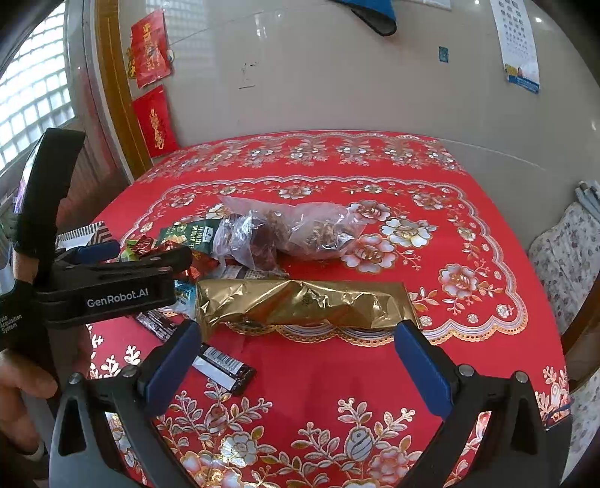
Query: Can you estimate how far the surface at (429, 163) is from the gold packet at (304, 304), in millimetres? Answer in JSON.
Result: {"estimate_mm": 408}
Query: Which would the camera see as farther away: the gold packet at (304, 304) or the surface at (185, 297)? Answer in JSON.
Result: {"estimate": "surface at (185, 297)"}
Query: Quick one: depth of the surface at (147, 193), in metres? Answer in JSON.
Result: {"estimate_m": 0.434}
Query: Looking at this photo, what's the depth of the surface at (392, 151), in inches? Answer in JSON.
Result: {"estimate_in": 17.2}
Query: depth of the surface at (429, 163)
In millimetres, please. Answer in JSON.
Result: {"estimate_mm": 385}
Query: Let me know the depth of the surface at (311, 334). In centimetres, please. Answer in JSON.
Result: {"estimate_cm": 18.0}
